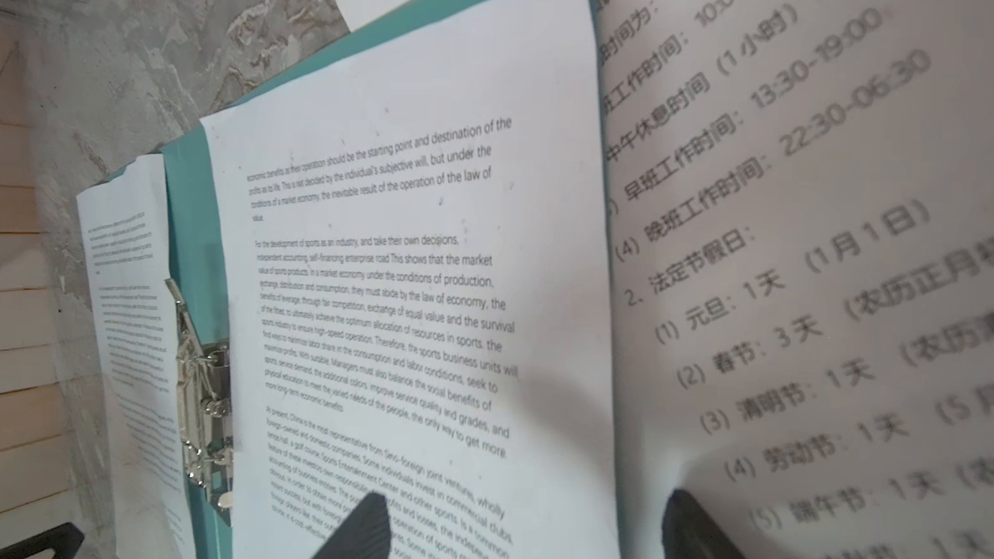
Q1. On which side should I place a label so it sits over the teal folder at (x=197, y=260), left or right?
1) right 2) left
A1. 2) left

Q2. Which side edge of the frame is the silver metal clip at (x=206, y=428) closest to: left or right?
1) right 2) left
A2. 2) left

